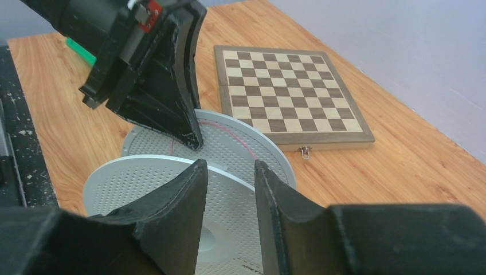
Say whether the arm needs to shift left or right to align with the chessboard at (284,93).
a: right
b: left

a

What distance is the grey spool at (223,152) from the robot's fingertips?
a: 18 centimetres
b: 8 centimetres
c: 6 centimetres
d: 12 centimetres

b

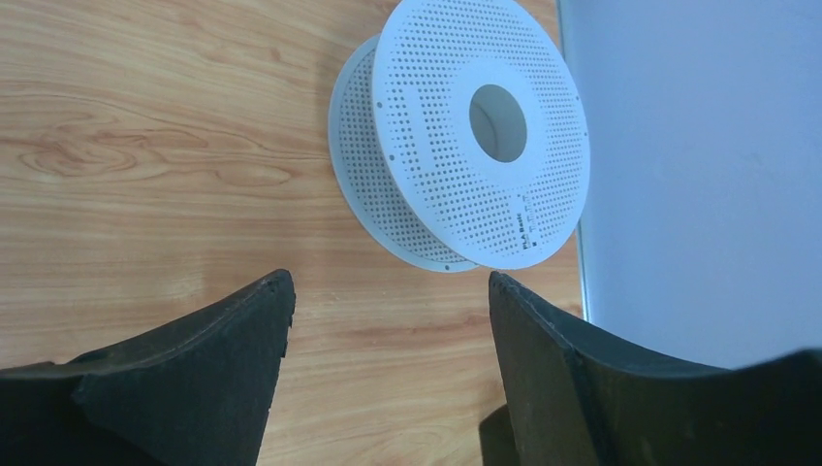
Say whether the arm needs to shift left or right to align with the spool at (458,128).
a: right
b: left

a

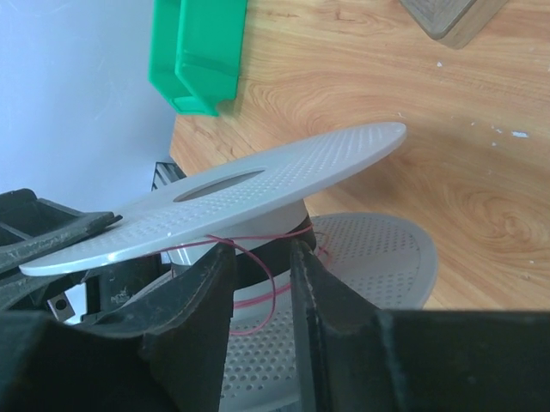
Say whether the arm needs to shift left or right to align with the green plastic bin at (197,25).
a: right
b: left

b

